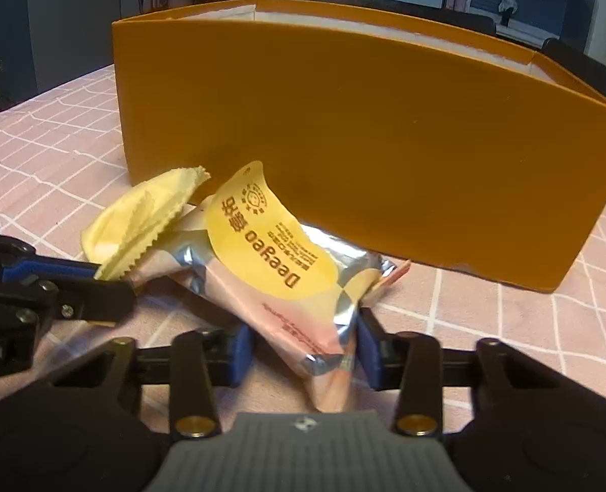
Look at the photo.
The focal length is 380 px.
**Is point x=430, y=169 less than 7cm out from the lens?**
no

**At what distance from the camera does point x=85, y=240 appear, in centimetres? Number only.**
17.0

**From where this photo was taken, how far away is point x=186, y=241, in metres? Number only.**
0.147

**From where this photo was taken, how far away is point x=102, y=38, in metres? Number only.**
1.975

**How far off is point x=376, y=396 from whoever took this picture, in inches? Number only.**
5.3

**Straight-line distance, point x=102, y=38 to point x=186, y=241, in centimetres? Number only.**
261.1

